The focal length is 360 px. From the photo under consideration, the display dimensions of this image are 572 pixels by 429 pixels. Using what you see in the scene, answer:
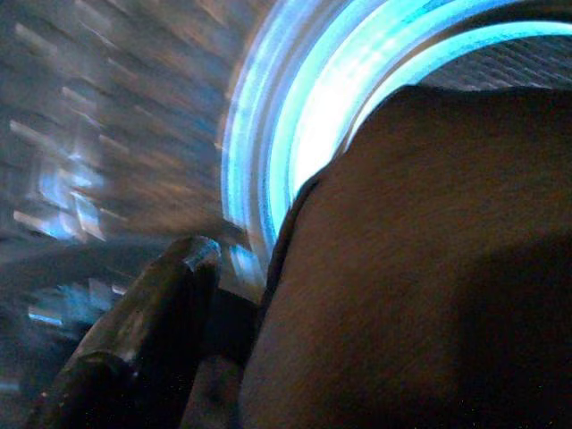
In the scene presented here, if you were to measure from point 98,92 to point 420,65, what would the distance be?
37.5cm

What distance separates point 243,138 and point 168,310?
0.415m

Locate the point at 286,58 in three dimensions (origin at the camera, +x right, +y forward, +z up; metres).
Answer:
(0.000, 0.442, 0.187)

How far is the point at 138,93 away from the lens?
371 mm

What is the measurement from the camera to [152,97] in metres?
0.383

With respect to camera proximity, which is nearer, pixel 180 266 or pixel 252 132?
pixel 180 266

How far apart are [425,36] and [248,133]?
0.246 metres

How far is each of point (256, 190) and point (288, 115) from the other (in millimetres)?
107

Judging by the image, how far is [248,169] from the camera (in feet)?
1.553

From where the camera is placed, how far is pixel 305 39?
1.436 feet

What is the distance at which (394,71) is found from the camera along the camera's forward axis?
45.8 centimetres

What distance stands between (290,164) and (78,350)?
0.428 m

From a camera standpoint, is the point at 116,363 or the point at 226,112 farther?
the point at 226,112

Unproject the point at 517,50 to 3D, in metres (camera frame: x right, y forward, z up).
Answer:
(0.263, 0.407, 0.182)

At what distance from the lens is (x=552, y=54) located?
15.53 inches

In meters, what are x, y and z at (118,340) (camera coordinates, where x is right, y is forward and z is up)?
(-0.029, 0.063, -0.023)

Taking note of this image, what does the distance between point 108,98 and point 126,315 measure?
13.96 inches

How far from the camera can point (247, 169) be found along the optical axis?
0.473 m

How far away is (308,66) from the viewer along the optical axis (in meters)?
0.453

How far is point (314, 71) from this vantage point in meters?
0.456

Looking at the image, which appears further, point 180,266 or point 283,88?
point 283,88
